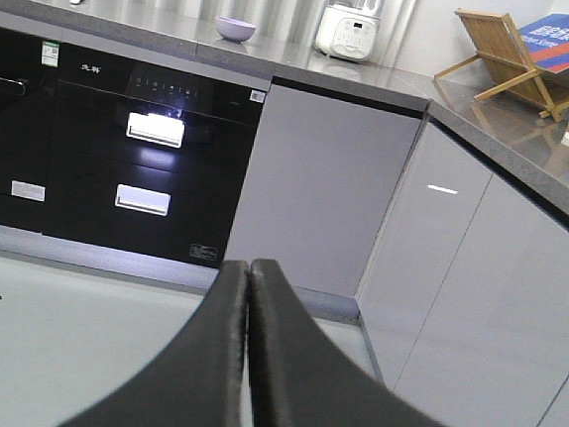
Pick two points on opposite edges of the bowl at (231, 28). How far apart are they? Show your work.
Physical span ~ 11.5 cm
Edge pixels: (215, 24), (251, 35)
Span in the image = sqrt((251 - 215)**2 + (35 - 24)**2) = 38 px
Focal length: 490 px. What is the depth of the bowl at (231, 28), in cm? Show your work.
Distance = focal length * physical span / span in the image = 490 * 11.5 / 38 = 148.3 cm
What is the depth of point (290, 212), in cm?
160.3
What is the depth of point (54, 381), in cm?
124.3
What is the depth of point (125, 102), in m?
1.459
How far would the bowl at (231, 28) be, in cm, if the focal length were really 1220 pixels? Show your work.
Distance = focal length * physical span / span in the image = 1220 * 11.5 / 38 = 369.2 cm
